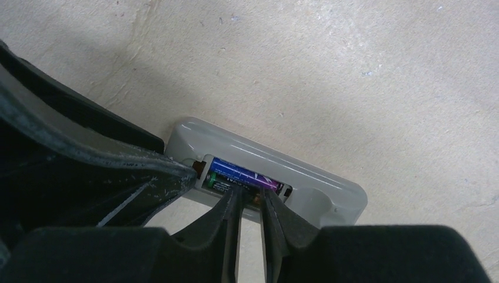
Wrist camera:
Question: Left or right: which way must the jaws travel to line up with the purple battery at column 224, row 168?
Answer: left

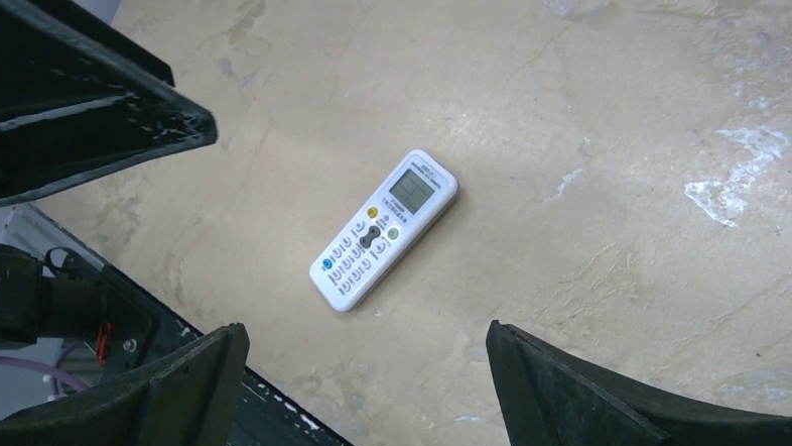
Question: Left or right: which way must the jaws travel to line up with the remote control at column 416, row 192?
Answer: right

